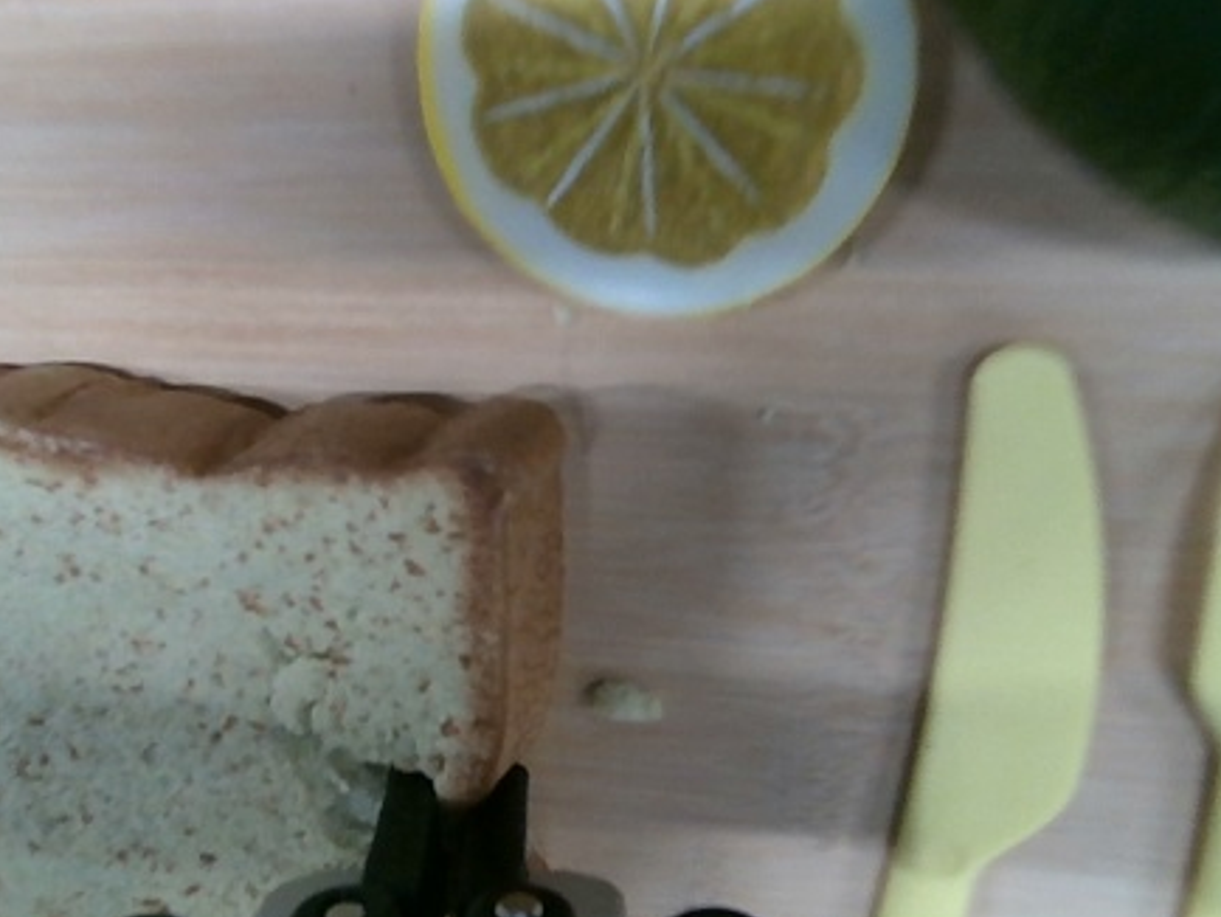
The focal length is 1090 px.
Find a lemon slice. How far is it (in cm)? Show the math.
Position in the image: (668, 23)
Opposite edges: (420, 56), (915, 56)
Size in the image = 915 - 420 = 495 px
Real size ≈ 5.8 cm
Depth = focal length × real size / size in the image = 1090 × 5.8 / 495 = 12.8 cm
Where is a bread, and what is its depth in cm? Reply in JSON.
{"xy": [66, 645], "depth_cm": 15.3}
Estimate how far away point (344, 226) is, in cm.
14.6
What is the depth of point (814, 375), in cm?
14.2
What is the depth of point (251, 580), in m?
0.142
